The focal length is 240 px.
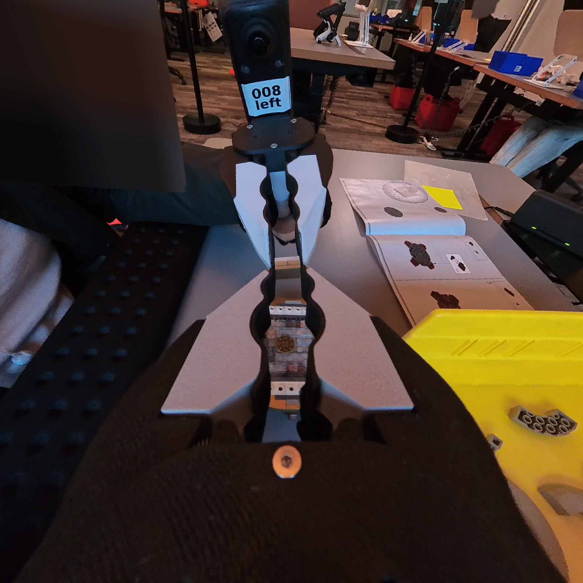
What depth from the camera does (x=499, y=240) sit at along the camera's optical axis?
0.41 m

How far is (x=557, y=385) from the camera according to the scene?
244 mm

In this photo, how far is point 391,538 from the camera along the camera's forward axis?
41 mm

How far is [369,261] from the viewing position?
0.35 meters

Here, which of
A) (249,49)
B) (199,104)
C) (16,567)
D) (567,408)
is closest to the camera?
(16,567)

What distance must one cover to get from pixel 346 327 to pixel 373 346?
12 mm

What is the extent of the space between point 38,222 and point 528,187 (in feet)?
2.82

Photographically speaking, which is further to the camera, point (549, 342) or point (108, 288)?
point (108, 288)

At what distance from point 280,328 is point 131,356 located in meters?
0.13

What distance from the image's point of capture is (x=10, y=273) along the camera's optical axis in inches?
8.35

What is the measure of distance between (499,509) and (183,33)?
20.128ft

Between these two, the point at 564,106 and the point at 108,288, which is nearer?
the point at 108,288

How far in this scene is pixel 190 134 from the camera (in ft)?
7.94

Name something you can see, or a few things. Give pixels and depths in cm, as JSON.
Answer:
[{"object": "open instruction booklet", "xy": [441, 261], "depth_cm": 35.5}, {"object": "grey counter", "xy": [353, 252], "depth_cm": 35.8}]

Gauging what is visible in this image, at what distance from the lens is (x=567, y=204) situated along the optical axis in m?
0.39

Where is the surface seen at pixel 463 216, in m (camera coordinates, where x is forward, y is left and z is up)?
(0.450, -0.316, 0.137)

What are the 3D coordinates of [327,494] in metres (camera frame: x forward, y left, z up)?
(0.046, -0.007, -0.038)

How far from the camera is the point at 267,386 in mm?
80
